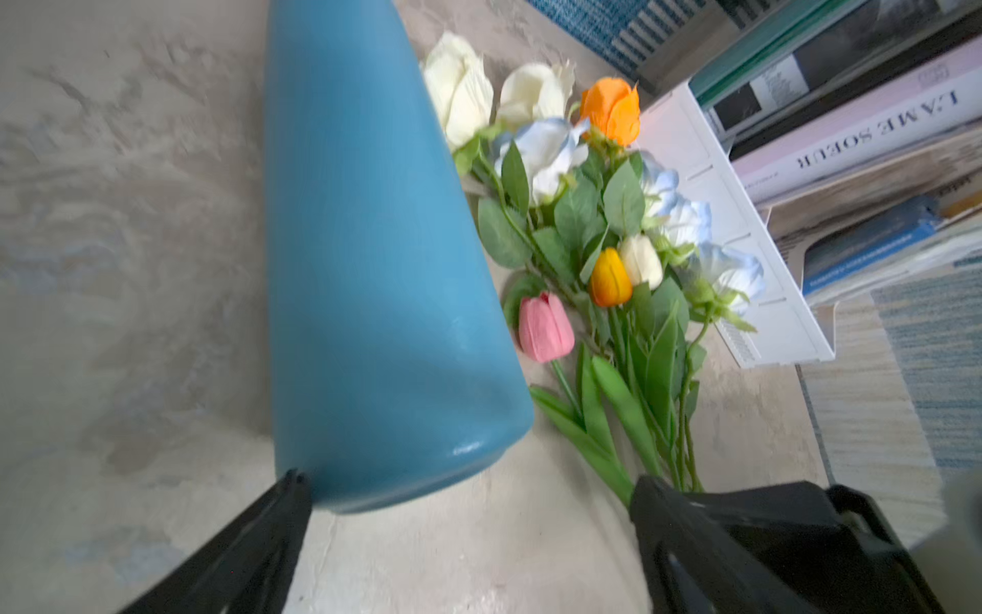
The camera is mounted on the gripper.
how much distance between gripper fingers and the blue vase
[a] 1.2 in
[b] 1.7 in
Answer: [a]
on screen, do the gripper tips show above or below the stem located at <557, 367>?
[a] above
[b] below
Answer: [b]
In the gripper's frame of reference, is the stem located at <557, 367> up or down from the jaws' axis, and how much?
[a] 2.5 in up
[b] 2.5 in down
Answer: [b]
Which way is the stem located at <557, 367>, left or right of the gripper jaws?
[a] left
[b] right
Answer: [b]
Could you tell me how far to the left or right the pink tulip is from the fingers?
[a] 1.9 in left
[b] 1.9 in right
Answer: [b]
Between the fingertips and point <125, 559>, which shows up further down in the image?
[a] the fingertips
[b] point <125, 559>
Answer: [b]
